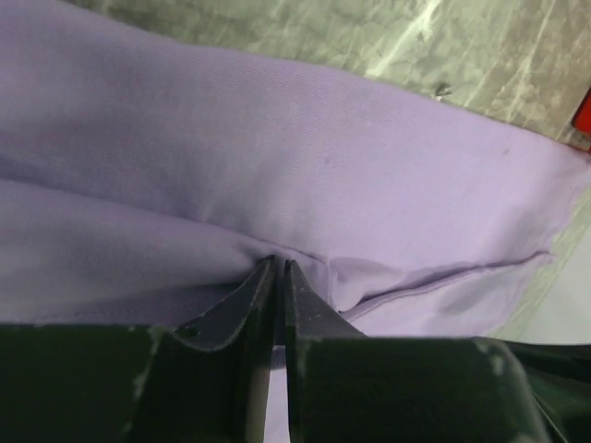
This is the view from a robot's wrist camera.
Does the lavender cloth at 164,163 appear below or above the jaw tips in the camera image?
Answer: In the camera image, the lavender cloth at 164,163 is above the jaw tips.
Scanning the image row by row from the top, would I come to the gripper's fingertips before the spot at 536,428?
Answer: Yes.
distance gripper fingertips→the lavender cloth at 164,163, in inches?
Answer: I'd put it at 2.5 inches.
